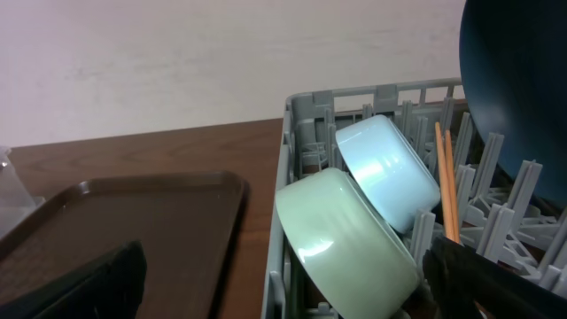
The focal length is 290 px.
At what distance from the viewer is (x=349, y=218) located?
0.563 ft

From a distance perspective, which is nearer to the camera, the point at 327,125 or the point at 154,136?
the point at 327,125

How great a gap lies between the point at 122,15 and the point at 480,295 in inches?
25.34

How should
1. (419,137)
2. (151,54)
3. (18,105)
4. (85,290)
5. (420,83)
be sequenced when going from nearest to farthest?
(85,290) < (419,137) < (420,83) < (151,54) < (18,105)

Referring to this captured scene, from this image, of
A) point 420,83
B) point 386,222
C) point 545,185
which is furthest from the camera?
point 420,83

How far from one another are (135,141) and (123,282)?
1.950 feet

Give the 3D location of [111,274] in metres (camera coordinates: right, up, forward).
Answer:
(-0.047, -0.032, 0.078)

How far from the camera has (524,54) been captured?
0.889 ft

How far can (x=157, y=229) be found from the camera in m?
0.361

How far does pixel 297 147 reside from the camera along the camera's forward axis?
16.18 inches

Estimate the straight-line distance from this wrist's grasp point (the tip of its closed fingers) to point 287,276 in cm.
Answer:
9.7

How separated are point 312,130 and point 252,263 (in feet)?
0.772

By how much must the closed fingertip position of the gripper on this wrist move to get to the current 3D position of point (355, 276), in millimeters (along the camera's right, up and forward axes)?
(42, -32, 66)

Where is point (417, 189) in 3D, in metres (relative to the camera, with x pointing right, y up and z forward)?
(0.115, -0.026, 0.240)

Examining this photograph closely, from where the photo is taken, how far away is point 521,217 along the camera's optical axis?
266 mm

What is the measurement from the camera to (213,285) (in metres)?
0.279

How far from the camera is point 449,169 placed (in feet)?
0.832

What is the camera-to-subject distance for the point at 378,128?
10.45 inches

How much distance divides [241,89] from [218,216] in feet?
1.018

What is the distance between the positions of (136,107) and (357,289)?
602 mm

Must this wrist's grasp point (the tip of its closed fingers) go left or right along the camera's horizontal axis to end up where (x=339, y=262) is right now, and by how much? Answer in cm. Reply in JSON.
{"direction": "right", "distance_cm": 3.3}

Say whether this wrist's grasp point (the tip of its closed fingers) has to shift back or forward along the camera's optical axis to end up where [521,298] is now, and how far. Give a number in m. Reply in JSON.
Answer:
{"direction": "back", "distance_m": 0.035}

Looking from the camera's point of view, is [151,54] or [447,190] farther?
[151,54]

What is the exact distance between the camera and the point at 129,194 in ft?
1.422

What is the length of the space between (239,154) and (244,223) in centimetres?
17.7

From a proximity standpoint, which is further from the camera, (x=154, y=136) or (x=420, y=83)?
(x=154, y=136)

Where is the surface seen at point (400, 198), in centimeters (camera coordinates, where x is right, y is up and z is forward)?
(10.0, -3.3, 23.9)
